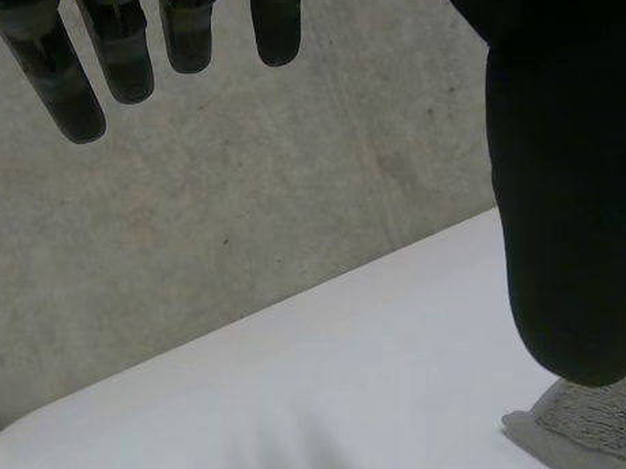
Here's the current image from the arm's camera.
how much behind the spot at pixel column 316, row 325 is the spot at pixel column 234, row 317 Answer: 0.134 m.
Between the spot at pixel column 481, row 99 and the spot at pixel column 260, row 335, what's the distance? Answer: 0.421 m.
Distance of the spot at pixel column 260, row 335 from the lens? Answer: 0.586 m.
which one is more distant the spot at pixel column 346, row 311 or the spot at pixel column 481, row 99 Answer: The spot at pixel column 481, row 99.
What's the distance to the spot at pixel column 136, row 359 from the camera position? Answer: 0.662 m.
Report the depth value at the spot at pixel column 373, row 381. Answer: 0.387 m.
